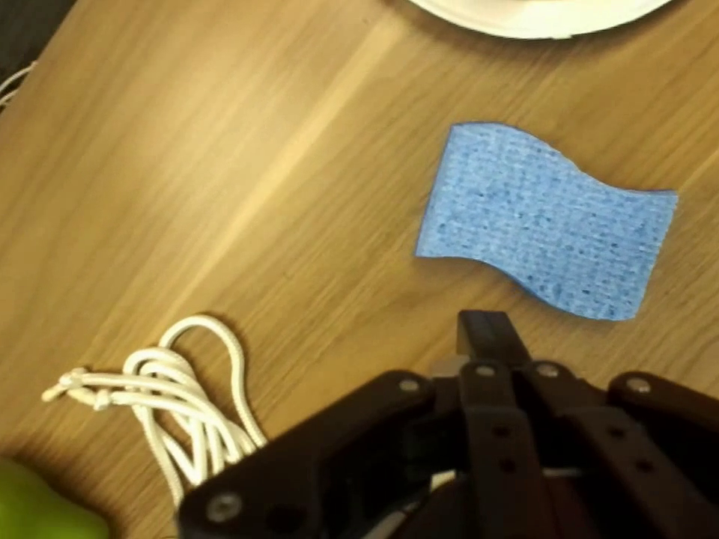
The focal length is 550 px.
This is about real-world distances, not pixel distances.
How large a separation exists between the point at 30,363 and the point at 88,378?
3.7 centimetres

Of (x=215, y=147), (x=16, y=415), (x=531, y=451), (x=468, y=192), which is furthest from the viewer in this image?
(x=16, y=415)

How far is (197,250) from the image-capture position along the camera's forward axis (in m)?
0.292

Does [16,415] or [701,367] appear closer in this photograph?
[701,367]

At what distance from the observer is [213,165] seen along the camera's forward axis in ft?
0.927

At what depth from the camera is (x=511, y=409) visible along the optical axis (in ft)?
0.341

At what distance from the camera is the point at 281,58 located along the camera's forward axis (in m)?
0.270

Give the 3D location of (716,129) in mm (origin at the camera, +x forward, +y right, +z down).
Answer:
(260, 173, -68)

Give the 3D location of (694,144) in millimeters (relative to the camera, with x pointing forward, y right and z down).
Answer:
(262, 164, -61)

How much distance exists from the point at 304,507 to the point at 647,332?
25.2cm

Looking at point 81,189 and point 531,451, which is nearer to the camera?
point 531,451

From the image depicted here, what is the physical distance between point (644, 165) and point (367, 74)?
0.471 ft

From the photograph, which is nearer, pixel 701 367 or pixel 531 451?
pixel 531 451

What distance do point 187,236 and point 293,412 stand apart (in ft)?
0.365

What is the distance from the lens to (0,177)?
0.962 feet

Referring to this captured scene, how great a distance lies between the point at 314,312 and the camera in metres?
0.294

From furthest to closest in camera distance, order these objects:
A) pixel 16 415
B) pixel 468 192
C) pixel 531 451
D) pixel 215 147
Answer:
1. pixel 16 415
2. pixel 215 147
3. pixel 468 192
4. pixel 531 451

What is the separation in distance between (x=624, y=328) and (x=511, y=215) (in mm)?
92

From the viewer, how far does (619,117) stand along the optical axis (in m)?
0.262

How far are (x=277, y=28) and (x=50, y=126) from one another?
0.126m

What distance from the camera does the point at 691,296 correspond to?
0.907 feet

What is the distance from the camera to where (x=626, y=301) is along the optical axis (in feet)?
0.850

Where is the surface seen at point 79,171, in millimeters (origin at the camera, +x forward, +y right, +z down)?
(289, -143, -50)
